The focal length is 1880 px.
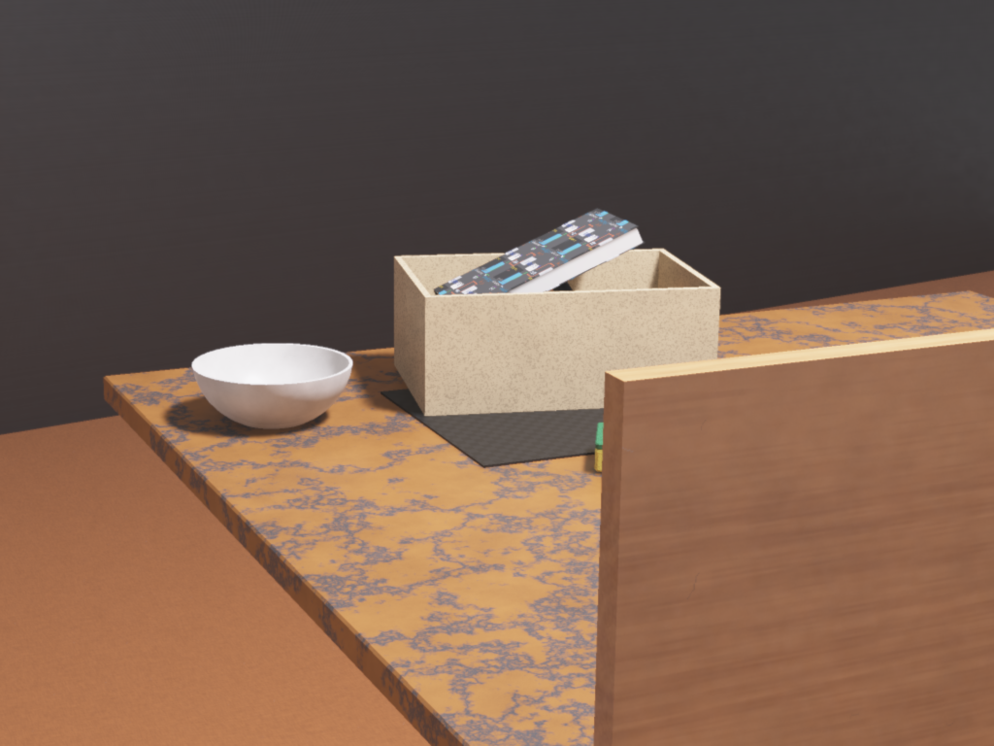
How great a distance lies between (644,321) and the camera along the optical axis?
187.4cm

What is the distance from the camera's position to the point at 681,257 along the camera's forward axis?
19.434 ft

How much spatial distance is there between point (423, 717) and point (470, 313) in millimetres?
671

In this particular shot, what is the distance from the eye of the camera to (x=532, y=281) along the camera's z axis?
73.76 inches

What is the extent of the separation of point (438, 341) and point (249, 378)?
0.202 m

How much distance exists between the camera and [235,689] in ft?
10.747

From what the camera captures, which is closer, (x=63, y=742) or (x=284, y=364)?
(x=284, y=364)

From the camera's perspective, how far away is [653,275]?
2.069 meters

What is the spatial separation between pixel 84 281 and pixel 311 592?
347.4cm

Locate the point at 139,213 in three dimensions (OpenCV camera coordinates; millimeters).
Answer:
(-914, -408, 4794)

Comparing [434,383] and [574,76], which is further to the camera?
[574,76]

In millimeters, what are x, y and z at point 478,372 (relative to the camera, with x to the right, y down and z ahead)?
(-19, 0, 1852)

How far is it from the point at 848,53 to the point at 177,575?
130.33 inches

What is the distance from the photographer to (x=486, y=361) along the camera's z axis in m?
1.851

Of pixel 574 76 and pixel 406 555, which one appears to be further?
pixel 574 76

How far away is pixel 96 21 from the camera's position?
4.613m

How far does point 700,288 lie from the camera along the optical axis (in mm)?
1880
